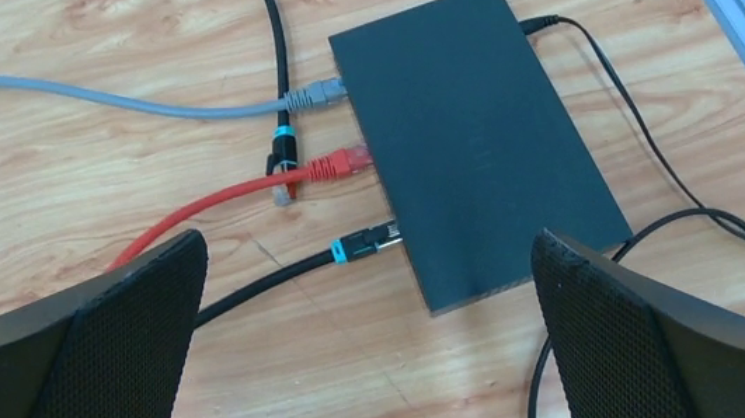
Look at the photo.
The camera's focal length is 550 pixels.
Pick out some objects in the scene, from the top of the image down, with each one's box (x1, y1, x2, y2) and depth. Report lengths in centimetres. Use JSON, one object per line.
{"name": "red ethernet cable", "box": [108, 144, 372, 271], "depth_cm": 28.1}
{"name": "black ethernet cable", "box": [195, 220, 401, 328], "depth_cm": 26.3}
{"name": "thin black power cable", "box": [195, 250, 335, 328], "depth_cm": 26.5}

